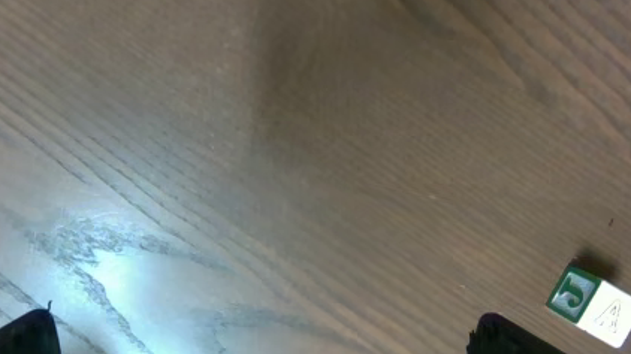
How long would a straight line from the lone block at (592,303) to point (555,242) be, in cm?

~4.1 centimeters

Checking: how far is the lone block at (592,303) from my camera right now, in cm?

~28.8 centimeters

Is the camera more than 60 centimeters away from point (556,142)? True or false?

false

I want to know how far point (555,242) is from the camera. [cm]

~31.4 centimeters

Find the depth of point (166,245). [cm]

~27.0 centimeters

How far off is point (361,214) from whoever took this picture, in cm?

~29.0 centimeters

